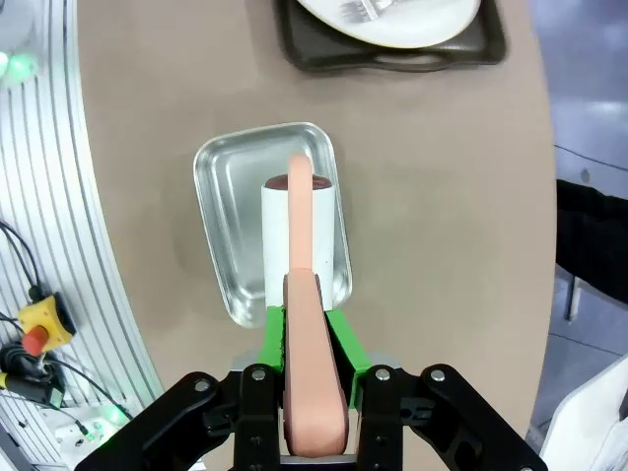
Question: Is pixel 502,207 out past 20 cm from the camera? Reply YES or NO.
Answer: YES.

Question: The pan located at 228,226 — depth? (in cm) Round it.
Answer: Maybe 37 cm.

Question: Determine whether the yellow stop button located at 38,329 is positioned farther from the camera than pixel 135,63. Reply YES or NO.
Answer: YES.

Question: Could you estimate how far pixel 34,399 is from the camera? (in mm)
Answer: Close to 450 mm.

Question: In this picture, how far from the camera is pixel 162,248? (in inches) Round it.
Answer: I'd estimate 14 in.

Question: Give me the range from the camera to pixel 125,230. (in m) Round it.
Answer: I'd say 0.35 m.

